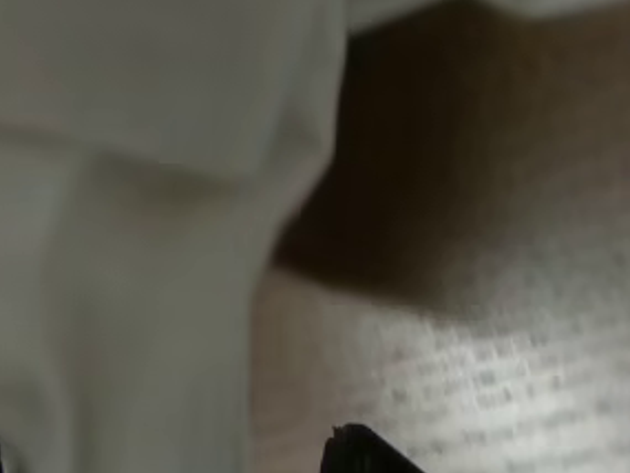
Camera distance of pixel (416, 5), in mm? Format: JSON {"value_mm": 108}
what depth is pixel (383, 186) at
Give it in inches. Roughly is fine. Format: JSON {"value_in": 5}
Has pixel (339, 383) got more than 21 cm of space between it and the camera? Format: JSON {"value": false}
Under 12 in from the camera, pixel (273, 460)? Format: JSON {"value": true}
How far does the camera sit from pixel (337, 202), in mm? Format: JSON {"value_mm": 119}
